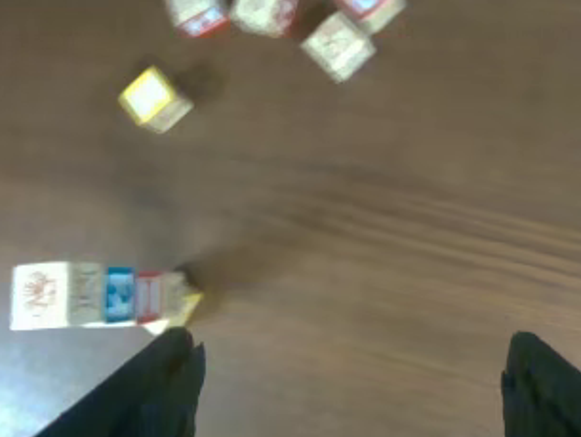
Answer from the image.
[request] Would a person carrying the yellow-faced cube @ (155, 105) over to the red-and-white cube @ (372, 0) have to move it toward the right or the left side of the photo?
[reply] right
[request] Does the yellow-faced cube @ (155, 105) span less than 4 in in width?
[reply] yep
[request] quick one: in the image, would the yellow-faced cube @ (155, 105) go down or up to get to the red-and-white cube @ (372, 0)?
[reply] up
